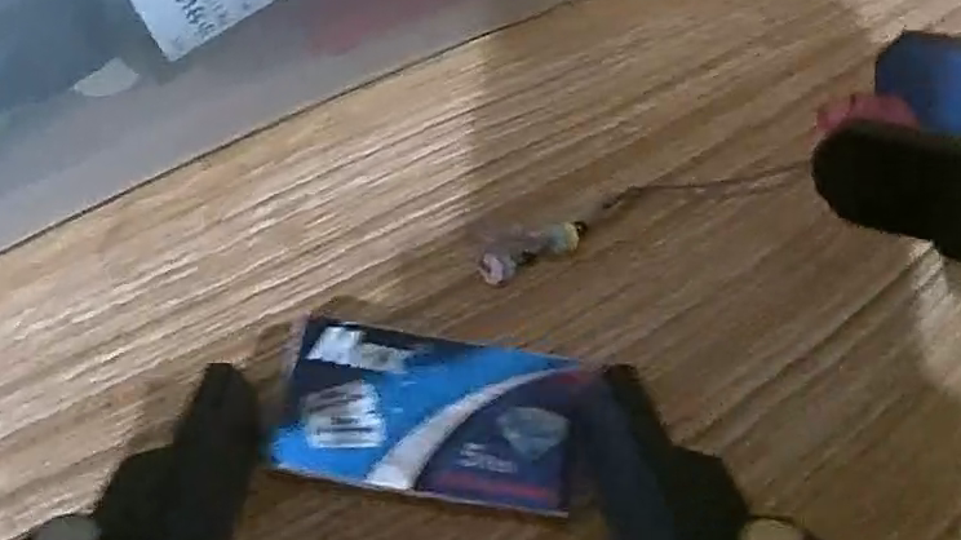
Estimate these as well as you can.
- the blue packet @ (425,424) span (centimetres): 4.6
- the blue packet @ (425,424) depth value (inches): 4.7
